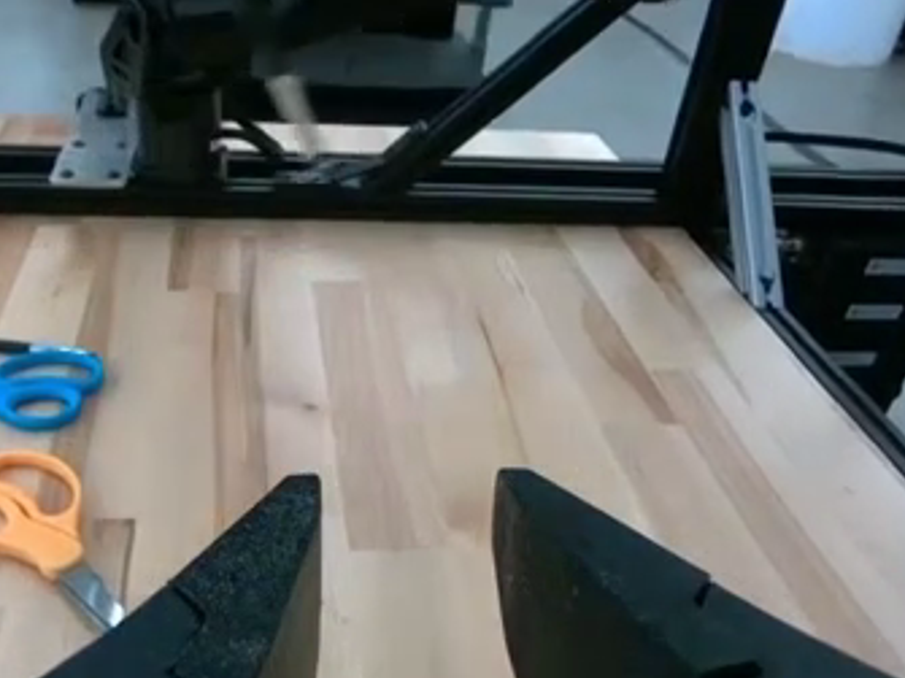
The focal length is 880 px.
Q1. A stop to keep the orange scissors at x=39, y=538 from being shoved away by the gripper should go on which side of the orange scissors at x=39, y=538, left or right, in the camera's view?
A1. Left.

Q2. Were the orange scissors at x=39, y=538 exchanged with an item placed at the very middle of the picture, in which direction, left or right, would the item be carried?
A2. Left.

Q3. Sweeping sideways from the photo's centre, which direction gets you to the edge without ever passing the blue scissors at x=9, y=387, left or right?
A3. Right.

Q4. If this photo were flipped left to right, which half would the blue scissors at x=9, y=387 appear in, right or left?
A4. Right.

